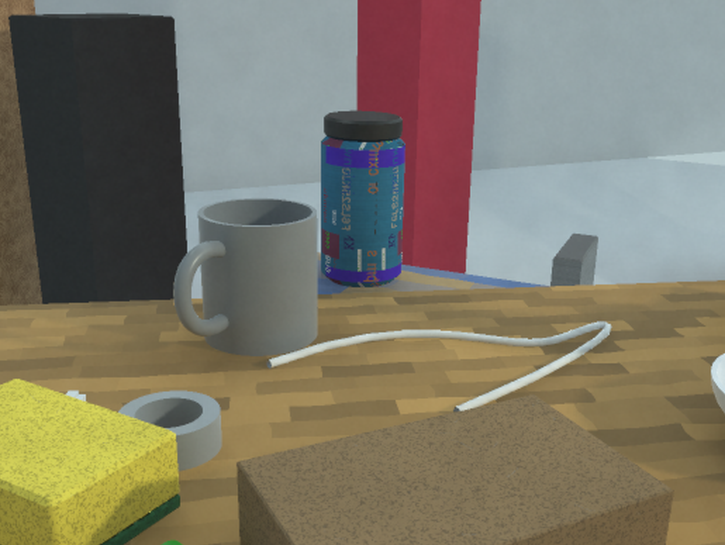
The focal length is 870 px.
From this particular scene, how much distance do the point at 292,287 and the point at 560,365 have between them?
6.78 inches

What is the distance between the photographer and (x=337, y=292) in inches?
25.96

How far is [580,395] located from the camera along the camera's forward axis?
0.492 meters

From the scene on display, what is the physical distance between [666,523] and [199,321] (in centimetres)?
29.6

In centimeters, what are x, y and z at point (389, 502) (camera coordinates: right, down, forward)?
(1.0, 8.3, 31.0)

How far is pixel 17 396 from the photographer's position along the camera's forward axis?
403 millimetres

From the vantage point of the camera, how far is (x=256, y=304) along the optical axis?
531 mm

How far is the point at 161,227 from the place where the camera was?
184.3 centimetres

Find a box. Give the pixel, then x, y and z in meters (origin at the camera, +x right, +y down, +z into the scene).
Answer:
(444, 538), at (0.028, 0.090, 0.288)

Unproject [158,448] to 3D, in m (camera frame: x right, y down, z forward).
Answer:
(-0.084, 0.073, 0.364)

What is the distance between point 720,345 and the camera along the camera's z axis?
564 millimetres

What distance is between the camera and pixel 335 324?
23.35 inches

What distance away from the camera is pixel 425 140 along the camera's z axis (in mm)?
1696
